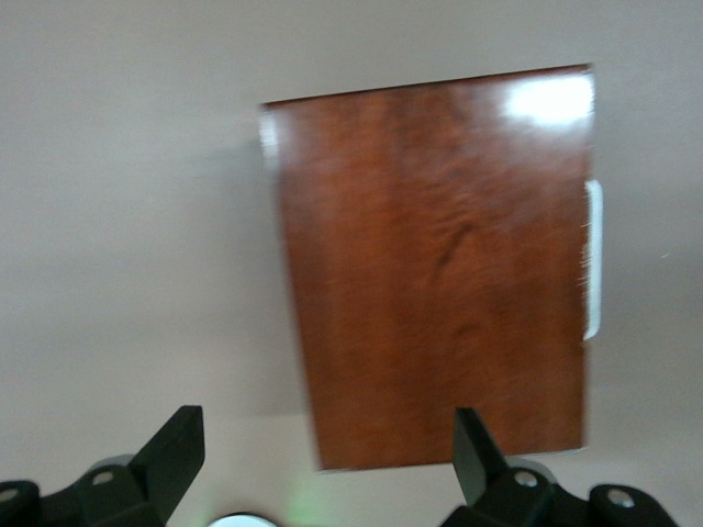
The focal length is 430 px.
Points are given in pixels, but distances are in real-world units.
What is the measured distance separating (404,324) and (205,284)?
337 millimetres

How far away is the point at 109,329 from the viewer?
0.616 metres

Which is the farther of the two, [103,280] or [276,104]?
[103,280]

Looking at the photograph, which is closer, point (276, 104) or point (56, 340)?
point (276, 104)

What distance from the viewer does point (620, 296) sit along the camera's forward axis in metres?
0.579

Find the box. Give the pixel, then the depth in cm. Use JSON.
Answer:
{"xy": [439, 264], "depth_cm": 36.0}

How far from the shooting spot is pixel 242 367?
0.624 m

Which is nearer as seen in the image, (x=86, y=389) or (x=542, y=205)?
(x=542, y=205)

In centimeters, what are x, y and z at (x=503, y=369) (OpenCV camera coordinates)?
(13.3, 9.1, 38.1)

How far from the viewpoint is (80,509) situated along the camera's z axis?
0.095 meters

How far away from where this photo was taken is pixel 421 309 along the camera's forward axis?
1.212ft

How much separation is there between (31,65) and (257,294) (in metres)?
0.405

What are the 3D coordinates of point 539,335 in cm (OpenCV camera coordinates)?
(16.2, 5.9, 37.2)

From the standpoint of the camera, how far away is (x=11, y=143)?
0.558 m

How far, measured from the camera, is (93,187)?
0.568 metres

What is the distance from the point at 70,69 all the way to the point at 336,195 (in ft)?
1.427

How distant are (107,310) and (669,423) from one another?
2.745 feet

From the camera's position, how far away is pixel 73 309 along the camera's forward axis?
0.611 metres
